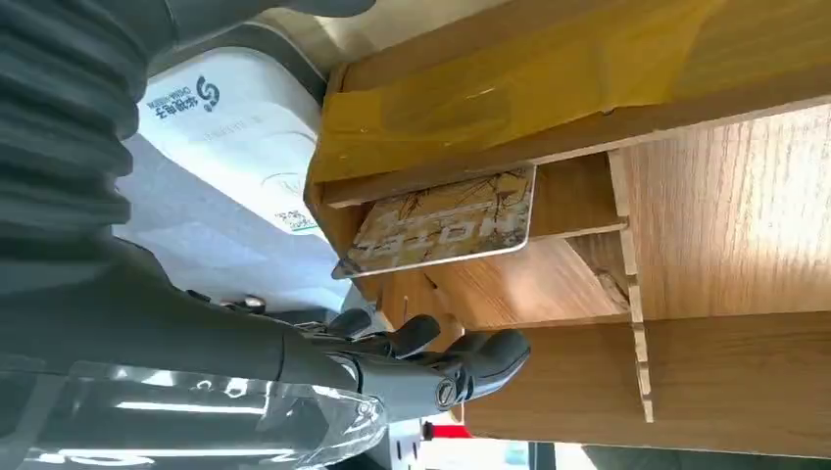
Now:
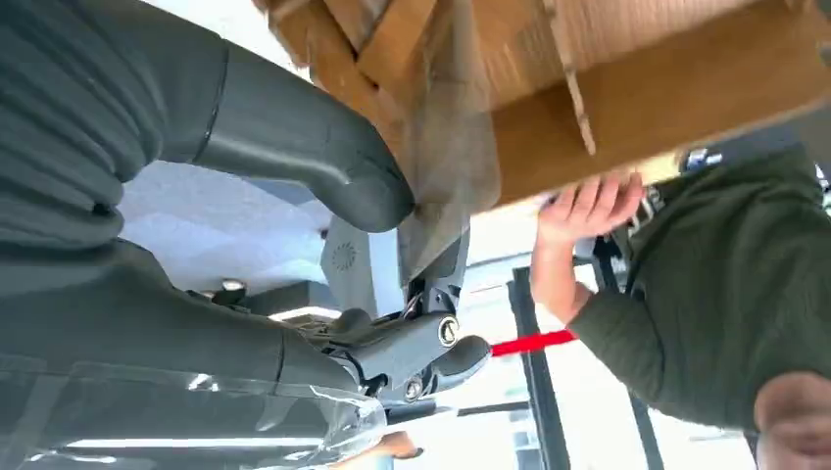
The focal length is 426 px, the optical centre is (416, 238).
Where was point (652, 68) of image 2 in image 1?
[729, 332]
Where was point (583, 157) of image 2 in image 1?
[633, 414]
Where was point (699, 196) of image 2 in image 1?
hidden
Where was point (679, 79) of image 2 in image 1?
[760, 358]
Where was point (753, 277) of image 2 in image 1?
hidden
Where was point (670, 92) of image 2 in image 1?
[747, 370]
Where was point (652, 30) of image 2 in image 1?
[737, 305]
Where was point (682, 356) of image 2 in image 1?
out of view
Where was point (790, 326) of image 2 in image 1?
out of view
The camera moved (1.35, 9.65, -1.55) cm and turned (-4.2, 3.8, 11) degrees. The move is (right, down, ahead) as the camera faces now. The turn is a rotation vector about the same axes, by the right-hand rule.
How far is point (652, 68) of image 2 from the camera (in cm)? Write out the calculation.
In image 1: (729, 332)
Lens distortion: small
With the camera's turn undone = (729, 332) rotated by (4.2, -3.8, -11) degrees = (694, 241)
Shift in y = 241 - 68 = 173 px
Pixels from centre = 241 - 238 = 3 px
Depth = (focal length * move down - pixels from centre * move ahead) / shift = (426 * 9.65 - 3 * (-1.55)) / 173 = (4110.9 - (-4.65)) / 173 = 4115.55 / 173 = 23.8 cm
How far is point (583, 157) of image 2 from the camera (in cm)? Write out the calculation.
In image 1: (633, 414)
Lens distortion: small
With the camera's turn undone = (633, 414) rotated by (4.2, -3.8, -11) degrees = (619, 335)
Shift in y = 335 - 157 = 178 px
Pixels from centre = 335 - 238 = 97 px
Depth = (focal length * move down - pixels from centre * move ahead) / shift = (426 * 9.65 - 97 * (-1.55)) / 178 = (4110.9 - (-150.35)) / 178 = 4261.25 / 178 = 23.9 cm
